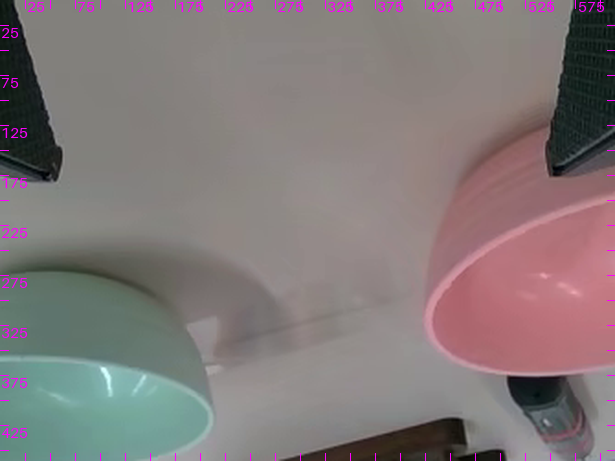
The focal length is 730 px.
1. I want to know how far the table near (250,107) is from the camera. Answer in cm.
24.7 cm.
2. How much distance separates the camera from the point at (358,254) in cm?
Approximately 33.5 cm.
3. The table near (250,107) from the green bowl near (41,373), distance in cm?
Looks like 20.9 cm.
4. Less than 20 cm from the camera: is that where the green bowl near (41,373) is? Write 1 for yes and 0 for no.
0
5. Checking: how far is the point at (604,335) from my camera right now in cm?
31.3 cm, roughly.
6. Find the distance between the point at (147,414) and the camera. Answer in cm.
Around 38.0 cm.
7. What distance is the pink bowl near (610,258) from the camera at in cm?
Approximately 31.1 cm.
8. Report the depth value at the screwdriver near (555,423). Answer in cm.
The screwdriver near (555,423) sits about 45.1 cm away.
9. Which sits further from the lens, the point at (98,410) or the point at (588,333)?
The point at (98,410) is more distant.
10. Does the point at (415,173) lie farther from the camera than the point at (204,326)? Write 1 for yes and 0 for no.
0
